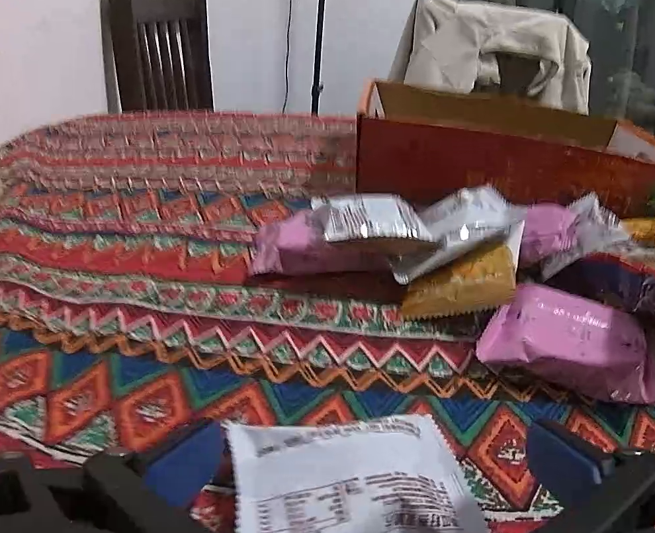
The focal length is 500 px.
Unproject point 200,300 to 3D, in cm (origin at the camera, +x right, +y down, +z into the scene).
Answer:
(-6.9, 1.8, 26.3)

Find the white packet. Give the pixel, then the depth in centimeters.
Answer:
(347, 495), 14.1 centimeters

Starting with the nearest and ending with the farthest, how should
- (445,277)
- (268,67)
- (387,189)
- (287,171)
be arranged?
(445,277), (387,189), (287,171), (268,67)

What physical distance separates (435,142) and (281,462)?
291mm

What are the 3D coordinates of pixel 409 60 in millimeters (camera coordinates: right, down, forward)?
(208, -556, 1237)

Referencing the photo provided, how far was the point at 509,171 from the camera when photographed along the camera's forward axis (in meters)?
0.377

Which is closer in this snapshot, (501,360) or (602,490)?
(602,490)

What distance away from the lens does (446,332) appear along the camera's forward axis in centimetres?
24.5

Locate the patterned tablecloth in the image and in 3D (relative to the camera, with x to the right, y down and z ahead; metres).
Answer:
[47,283], at (-0.173, 0.008, 0.270)

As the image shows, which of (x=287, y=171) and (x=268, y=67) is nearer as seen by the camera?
(x=287, y=171)

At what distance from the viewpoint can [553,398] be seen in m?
0.201

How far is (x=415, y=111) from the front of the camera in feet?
1.895

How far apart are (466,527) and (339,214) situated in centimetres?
17.7

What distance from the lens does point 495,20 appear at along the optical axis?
114.3 centimetres

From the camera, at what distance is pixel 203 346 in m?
0.228

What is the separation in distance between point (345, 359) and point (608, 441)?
124 millimetres

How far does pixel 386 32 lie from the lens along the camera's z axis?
1731mm

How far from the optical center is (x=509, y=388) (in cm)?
20.8

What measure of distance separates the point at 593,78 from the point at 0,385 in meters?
2.270
